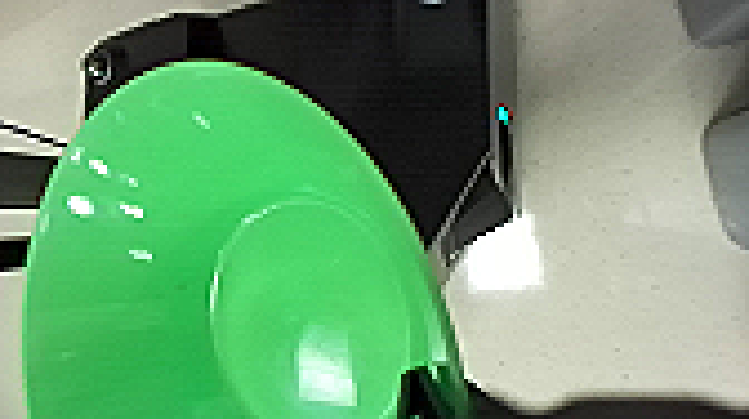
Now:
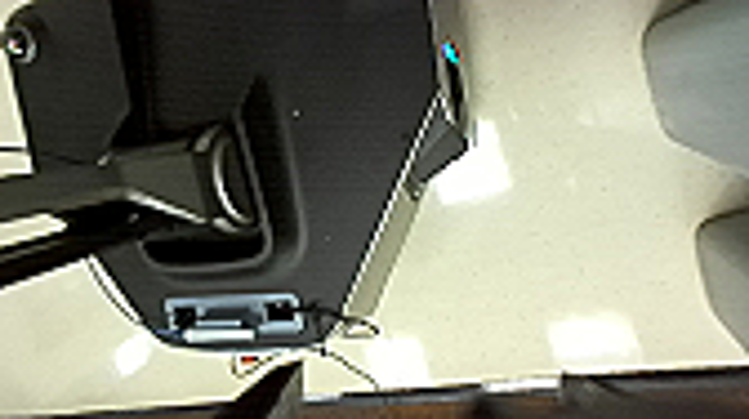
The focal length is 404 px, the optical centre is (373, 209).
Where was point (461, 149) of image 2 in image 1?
[504, 216]
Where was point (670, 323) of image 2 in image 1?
out of view
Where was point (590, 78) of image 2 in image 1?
[645, 167]
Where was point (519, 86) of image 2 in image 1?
[568, 167]
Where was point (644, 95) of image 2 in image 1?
[704, 193]
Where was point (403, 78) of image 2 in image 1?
[455, 134]
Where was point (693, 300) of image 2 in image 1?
out of view
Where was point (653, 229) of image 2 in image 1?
[711, 341]
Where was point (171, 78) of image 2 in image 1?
hidden
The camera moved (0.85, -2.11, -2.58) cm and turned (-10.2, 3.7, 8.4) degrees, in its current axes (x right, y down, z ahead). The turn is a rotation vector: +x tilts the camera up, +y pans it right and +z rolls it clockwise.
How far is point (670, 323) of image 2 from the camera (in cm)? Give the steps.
Match in image 1: out of view, so can't triangulate
Depth: about 71.4 cm
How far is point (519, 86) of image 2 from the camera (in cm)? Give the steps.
Match in image 1: (568, 167)
Lens distortion: small
Without the rotation = (568, 167) rotated by (10.2, -3.7, -8.4) degrees = (530, 68)
Parallax in y = 68 - 86 = -18 px
Pixels from centre = 68 - 209 = -141 px
Depth = (focal length * move down - pixels from centre * move ahead) / parallax = (404 * (-2.11) - (-141) * (-2.58)) / (-18) = (-852.44 - 363.78) / (-18) = -1216.22 / (-18) = 67.6 cm
